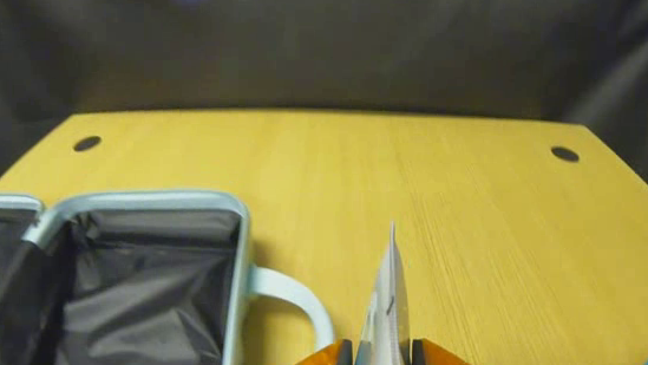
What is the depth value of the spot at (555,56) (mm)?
567 mm or so.
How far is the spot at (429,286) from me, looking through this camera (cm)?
Somewhere near 34 cm.
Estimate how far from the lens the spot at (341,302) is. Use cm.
Approximately 33 cm.
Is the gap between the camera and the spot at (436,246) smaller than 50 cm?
Yep
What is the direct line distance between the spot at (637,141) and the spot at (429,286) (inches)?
approx 24 in
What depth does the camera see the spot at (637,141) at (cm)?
It's about 55 cm away.
